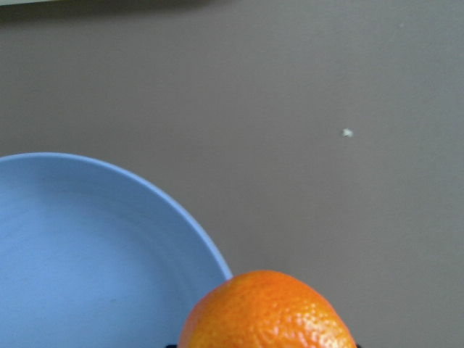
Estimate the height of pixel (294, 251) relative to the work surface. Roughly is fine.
0 inches
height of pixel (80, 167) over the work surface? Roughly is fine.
1 inch
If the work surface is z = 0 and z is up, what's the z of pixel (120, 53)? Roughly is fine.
0 inches
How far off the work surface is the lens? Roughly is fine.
8 inches
